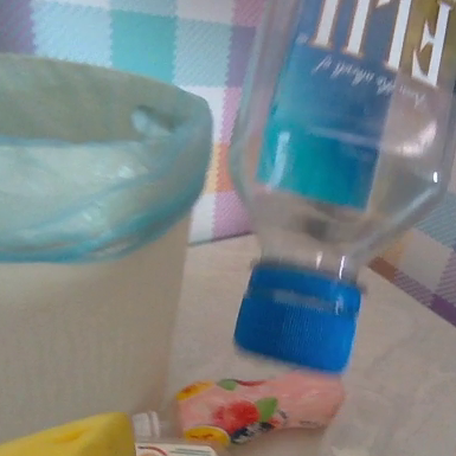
> how far till the fingertips are even with the pink bottle located at (264, 405)
(Unit: inches) Return JSON.
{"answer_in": 10.5}
> Estimate the left/right move needed to align the gripper with the pink bottle located at (264, 405). (Unit: inches) Return JSON. Use signs: + is left.
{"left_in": 1.0}
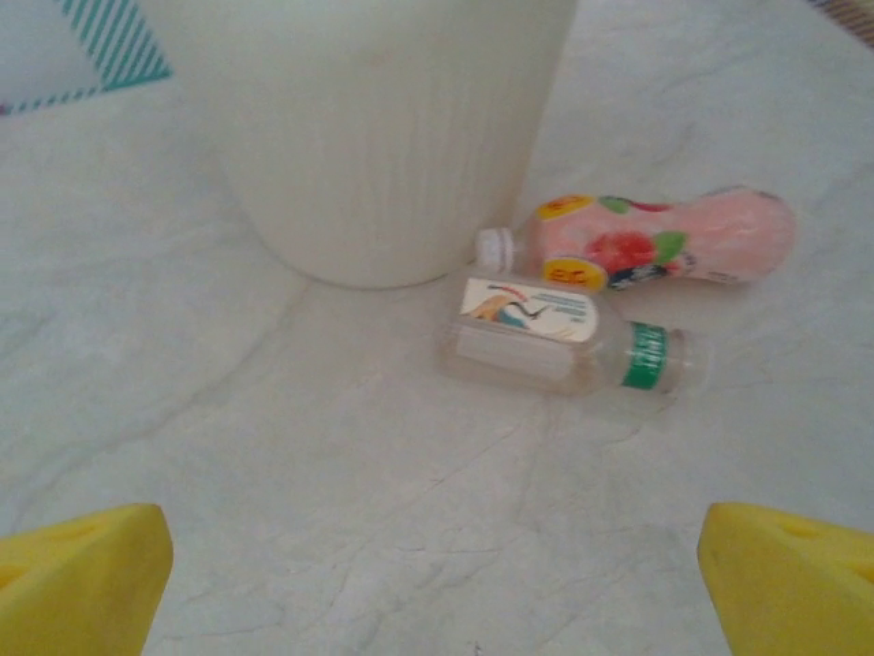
> how far till the fingertips are even with the pink bottle located at (683, 239)
(Unit: inches) Return JSON.
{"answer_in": 10.3}
> Estimate the left/right move needed to align the gripper with the pink bottle located at (683, 239). (Unit: inches) Return JSON. Count left as positive.
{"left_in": -6.3}
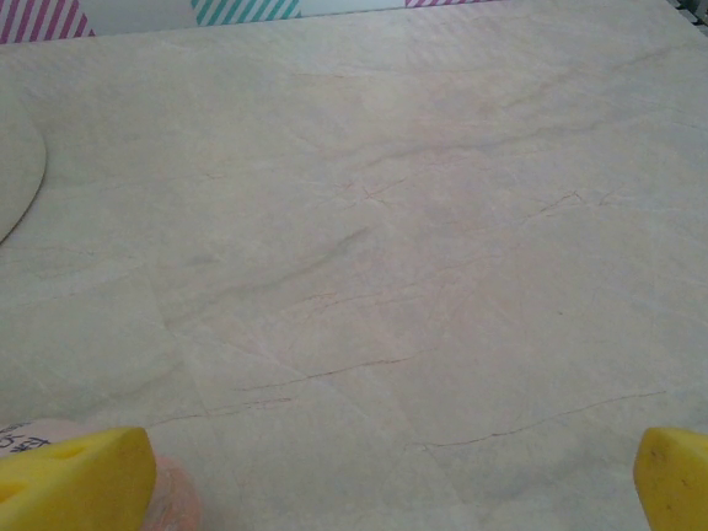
> how far till the fingertips are even with the pink bottle located at (178, 529)
(Unit: inches) Return JSON.
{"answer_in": 0.4}
> Estimate the left/right move needed to align the gripper with the pink bottle located at (178, 529). (Unit: inches) Return JSON. Use signs: + is left.
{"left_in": 2.1}
